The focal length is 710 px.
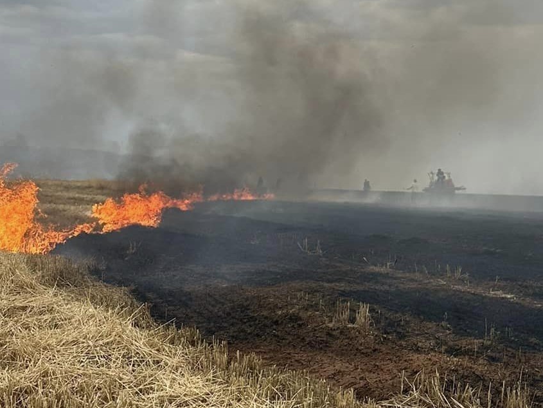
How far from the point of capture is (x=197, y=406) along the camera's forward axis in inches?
238

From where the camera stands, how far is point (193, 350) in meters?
8.42

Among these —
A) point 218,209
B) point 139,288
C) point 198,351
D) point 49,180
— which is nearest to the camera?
point 198,351

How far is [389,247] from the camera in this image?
21658 mm

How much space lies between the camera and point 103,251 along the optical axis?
19456 millimetres

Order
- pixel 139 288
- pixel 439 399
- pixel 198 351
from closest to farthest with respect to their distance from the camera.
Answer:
pixel 439 399
pixel 198 351
pixel 139 288

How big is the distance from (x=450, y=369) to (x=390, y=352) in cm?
117

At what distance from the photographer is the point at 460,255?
19799 mm

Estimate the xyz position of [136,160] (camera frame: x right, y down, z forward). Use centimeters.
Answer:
(-753, -243, 4125)

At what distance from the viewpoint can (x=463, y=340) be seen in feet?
31.4

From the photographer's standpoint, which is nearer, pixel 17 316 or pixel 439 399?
pixel 439 399

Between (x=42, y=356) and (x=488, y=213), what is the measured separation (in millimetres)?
40896

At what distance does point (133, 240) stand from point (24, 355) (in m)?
14.6

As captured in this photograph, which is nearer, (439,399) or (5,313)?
(439,399)

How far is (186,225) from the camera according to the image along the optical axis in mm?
28494

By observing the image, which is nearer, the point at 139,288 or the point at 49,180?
the point at 139,288

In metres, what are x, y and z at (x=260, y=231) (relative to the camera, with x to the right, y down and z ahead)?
(-0.39, 1.03, 26.77)

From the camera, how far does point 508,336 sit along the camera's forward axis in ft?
31.9

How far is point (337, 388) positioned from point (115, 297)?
18.4ft

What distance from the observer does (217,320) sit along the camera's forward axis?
1136 centimetres

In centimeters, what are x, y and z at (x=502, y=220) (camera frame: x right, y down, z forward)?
(1241, 87, 3686)

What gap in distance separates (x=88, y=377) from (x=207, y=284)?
26.5ft

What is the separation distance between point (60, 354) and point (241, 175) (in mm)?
39794
